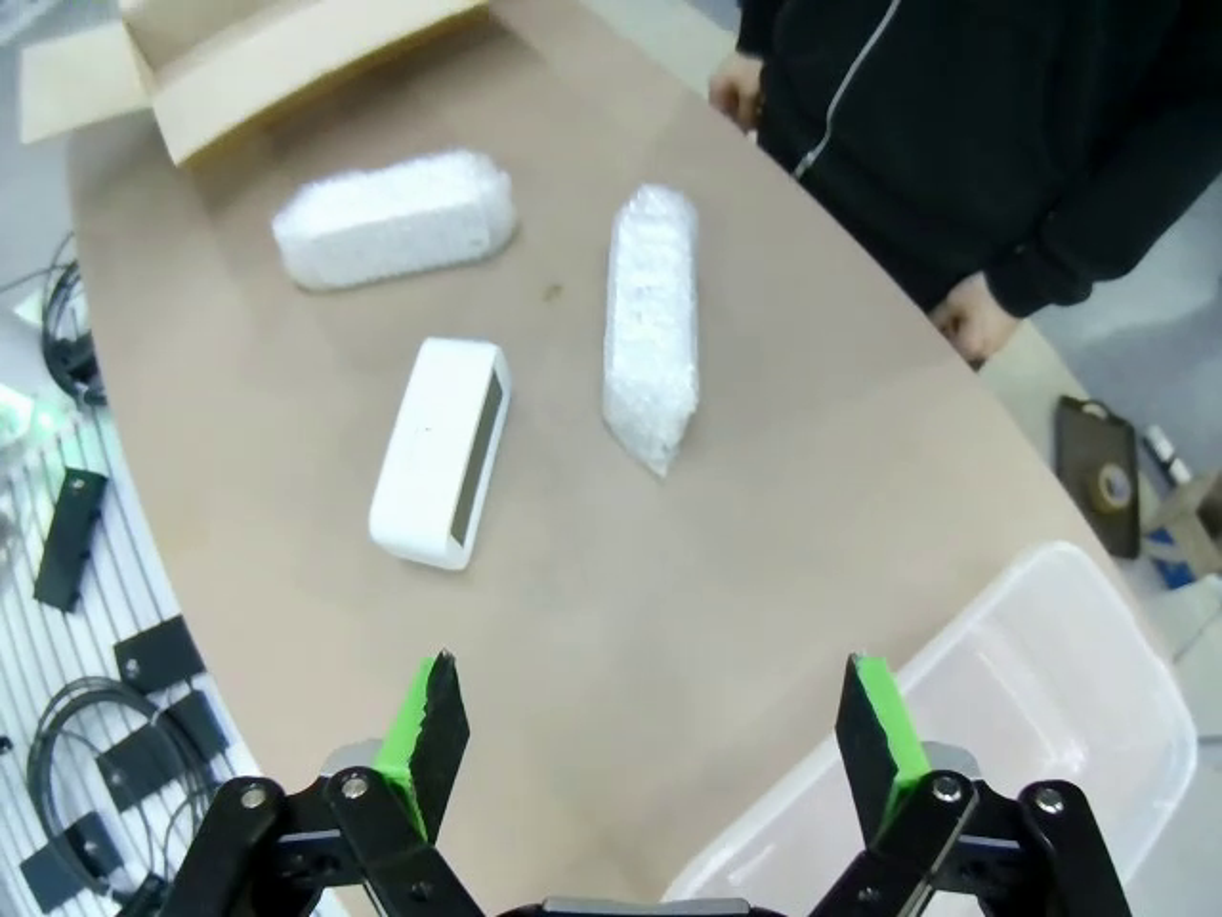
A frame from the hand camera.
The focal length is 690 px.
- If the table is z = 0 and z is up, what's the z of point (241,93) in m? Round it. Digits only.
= 0.11
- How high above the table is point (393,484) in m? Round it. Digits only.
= 0.07
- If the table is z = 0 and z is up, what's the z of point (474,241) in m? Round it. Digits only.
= 0.03
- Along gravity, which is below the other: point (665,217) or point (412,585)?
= point (412,585)
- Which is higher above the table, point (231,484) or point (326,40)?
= point (326,40)
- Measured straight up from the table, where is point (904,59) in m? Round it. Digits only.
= 0.13
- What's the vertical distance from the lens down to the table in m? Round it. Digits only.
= 0.44
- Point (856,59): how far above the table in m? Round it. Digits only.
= 0.10
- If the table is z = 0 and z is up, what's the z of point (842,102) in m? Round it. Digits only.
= 0.05
